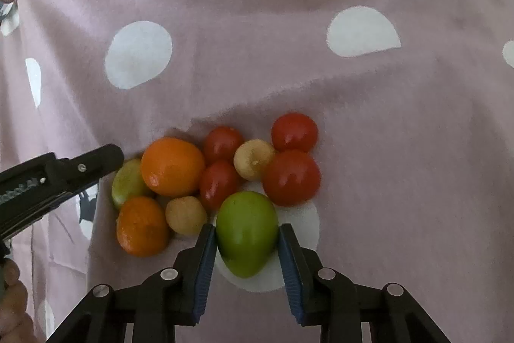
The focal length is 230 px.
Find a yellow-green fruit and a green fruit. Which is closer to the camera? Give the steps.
Yellow-green fruit: pixel (128, 182), depth ≈ 15.3 cm
Green fruit: pixel (246, 233), depth ≈ 10.3 cm
Comparison: 10.3 < 15.3
Closer: green fruit
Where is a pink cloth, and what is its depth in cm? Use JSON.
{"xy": [286, 24], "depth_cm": 16.4}
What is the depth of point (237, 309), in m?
0.11
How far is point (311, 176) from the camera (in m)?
0.11
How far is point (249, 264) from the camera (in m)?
0.11
